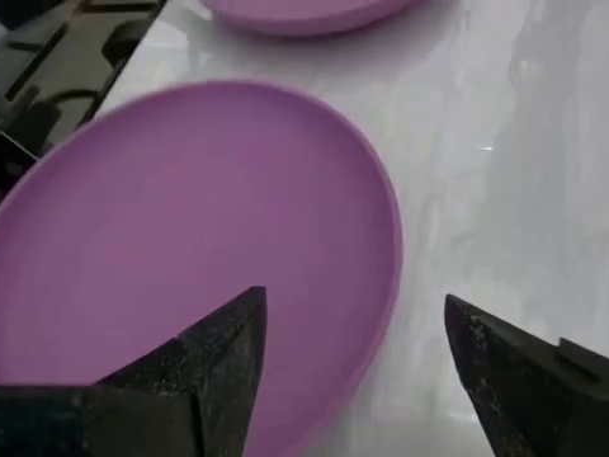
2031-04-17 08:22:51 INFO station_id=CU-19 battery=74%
Operator: So how far away from us is the point at (x=321, y=372) in this picture? In inches, please. No need to be exact. Tell me briefly.
Robot: Roughly 6 in from the viewpoint.
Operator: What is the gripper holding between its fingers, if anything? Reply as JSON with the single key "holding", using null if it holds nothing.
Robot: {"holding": null}
Operator: From this vantage point, how far off is the plate at (x=183, y=241)? In inches, please. No need to be exact. Tell me briefly.
Robot: It's roughly 8 in from the lens.
Operator: I want to know how far the point at (x=64, y=141) is from the camera. In inches, please. No need to be exact. Tell me briefly.
Robot: Approximately 9 in.
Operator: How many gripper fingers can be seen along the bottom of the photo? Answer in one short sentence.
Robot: There are two gripper fingers in view.
Operator: nearer the camera? the point at (x=449, y=357) or the point at (x=164, y=335)
Tell me briefly.
Robot: The nearer one is the point at (x=449, y=357).
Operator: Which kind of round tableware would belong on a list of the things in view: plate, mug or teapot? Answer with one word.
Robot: Plate
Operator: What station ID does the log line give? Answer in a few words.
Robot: CU-19
